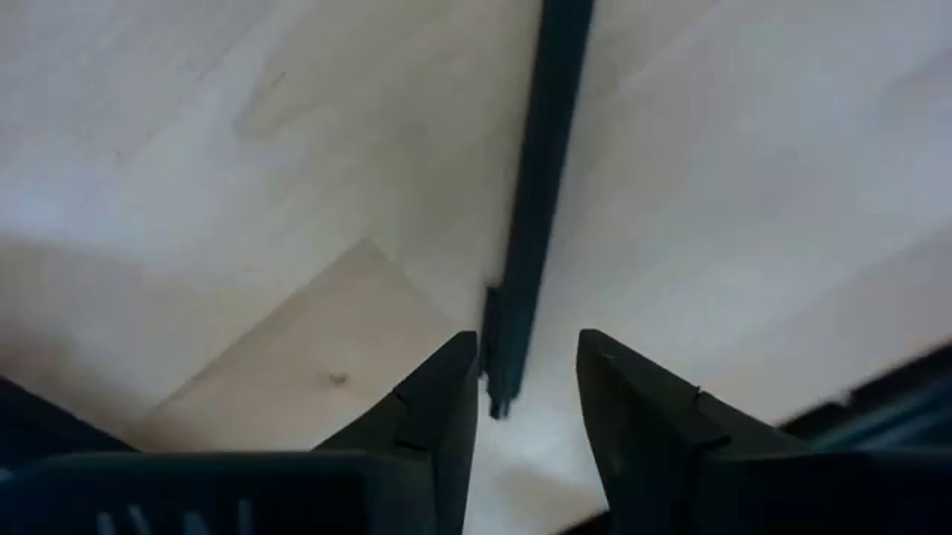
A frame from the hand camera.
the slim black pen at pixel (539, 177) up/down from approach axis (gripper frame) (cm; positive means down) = -3.8
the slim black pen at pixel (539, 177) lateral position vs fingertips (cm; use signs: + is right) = 0.4
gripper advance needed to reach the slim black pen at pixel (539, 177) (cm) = 1.8
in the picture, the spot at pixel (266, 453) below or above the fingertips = below
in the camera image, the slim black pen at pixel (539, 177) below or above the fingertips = above
